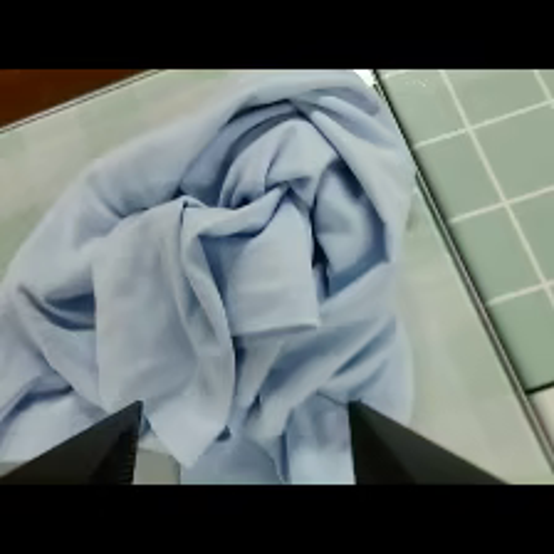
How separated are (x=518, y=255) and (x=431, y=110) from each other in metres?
0.11

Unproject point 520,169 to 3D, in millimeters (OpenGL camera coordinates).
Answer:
(165, 82, -336)

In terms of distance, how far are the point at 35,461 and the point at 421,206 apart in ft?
0.89

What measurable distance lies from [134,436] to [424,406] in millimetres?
184

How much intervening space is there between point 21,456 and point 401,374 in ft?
0.73

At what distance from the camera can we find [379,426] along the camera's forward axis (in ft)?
0.56

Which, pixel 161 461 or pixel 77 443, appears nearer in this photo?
pixel 77 443

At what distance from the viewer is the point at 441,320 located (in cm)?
31.9

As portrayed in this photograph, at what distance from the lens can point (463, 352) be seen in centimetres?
31.3

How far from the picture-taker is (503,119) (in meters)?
0.35

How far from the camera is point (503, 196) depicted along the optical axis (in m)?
0.33

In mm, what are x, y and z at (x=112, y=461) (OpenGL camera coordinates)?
(-36, -44, -162)

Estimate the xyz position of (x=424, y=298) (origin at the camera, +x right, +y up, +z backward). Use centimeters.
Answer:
(10.5, 0.6, -32.4)

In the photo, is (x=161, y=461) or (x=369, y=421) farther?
(x=161, y=461)

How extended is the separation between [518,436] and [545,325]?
6.3cm

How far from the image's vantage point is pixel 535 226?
326 millimetres

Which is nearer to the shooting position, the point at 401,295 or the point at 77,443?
the point at 77,443

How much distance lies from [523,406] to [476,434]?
29mm

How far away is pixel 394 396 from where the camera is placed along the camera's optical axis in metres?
0.31

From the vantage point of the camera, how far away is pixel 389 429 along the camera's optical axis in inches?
6.62

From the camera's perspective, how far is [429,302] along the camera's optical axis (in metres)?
0.32
